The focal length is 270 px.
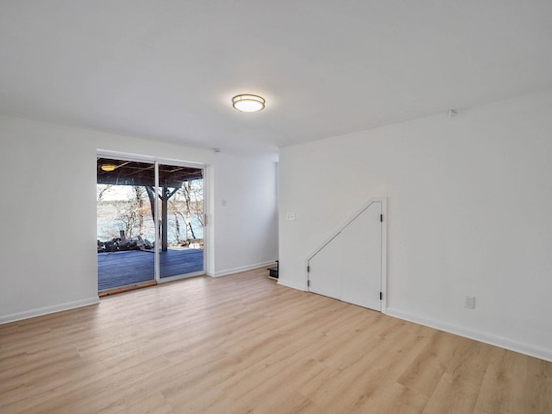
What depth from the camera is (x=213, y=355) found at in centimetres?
246

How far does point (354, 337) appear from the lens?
9.39ft

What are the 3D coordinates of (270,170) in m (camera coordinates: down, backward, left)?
(-0.86, -6.32, 0.15)

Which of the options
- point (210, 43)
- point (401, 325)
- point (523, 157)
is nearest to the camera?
point (210, 43)

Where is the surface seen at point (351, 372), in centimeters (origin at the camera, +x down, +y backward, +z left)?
(138, -226, -63)

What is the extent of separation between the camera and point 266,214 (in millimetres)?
6226

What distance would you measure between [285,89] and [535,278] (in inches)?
115

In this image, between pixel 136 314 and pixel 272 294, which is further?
pixel 272 294

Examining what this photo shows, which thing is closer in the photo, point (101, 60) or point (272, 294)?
point (101, 60)

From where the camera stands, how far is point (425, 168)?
3.25m

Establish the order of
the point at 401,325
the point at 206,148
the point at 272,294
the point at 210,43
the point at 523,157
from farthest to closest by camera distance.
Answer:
the point at 206,148
the point at 272,294
the point at 401,325
the point at 523,157
the point at 210,43

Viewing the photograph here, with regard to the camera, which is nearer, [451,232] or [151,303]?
[451,232]

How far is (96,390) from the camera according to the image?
1.98 metres

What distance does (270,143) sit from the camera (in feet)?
14.8

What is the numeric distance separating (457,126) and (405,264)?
168cm

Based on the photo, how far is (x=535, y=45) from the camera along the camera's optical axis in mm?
1846

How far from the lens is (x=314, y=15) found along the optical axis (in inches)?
60.2

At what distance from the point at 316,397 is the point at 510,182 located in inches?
106

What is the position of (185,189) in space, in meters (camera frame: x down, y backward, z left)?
(-0.34, -5.21, 1.77)

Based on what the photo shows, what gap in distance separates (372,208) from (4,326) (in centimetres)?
466

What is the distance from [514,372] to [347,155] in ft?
9.35

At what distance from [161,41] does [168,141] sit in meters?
2.82

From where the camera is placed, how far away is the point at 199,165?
205 inches
